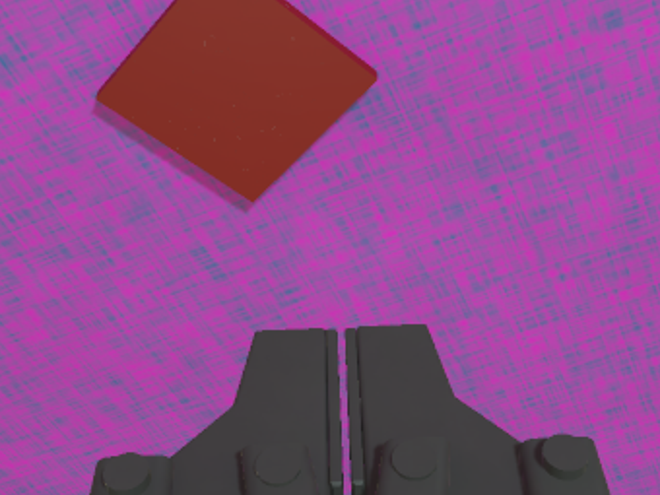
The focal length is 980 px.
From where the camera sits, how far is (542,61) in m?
0.231

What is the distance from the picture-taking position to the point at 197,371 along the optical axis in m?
0.295

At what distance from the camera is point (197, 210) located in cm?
25.7

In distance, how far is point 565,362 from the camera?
29.5 cm

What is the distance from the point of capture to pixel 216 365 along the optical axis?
0.294m

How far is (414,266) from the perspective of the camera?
0.271 m

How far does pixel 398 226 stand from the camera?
262mm

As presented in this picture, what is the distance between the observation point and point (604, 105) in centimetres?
23.9

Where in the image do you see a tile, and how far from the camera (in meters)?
[235, 78], 0.228 meters
